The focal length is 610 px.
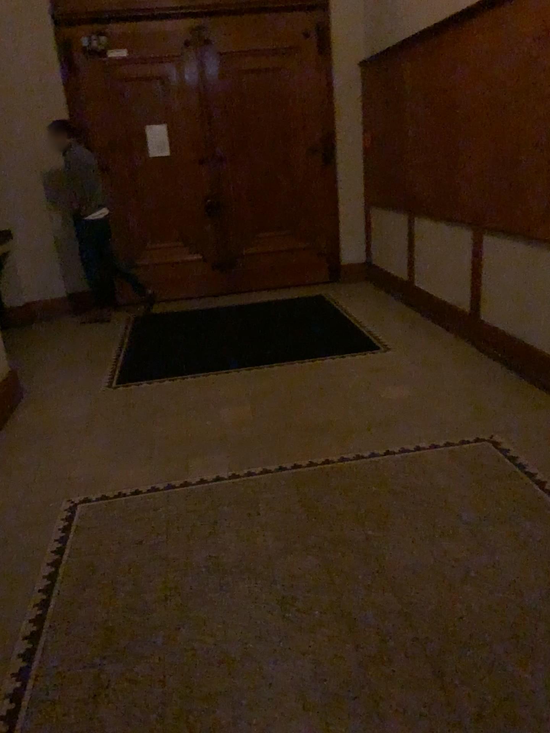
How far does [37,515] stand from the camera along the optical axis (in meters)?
2.78

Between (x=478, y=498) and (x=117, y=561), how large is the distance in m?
1.53

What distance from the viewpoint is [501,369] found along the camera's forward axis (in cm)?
401

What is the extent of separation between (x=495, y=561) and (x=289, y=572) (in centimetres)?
76

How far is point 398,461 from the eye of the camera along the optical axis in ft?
9.78

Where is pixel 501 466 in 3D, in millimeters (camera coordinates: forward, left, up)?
(2834, -1063, -506)

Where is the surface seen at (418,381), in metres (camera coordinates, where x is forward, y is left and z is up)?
(3.93, -0.94, -0.15)

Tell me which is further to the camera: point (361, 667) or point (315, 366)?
point (315, 366)

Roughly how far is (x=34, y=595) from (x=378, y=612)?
126cm

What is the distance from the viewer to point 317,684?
178 cm

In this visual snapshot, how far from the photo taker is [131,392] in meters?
4.15

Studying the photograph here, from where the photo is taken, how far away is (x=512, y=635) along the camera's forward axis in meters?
1.90

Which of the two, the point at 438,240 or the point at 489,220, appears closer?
the point at 489,220

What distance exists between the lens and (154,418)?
373cm

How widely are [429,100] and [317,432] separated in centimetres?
288

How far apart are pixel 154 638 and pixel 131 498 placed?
94 centimetres

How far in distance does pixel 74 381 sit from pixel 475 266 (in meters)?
3.00

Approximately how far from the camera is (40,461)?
330 cm

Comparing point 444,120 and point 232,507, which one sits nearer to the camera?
point 232,507

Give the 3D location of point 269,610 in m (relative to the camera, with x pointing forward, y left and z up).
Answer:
(2.08, 0.02, -0.86)

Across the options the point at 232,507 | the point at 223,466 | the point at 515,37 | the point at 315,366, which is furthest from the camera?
the point at 315,366

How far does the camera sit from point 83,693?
6.01 feet

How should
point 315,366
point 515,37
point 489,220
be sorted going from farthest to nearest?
1. point 315,366
2. point 489,220
3. point 515,37
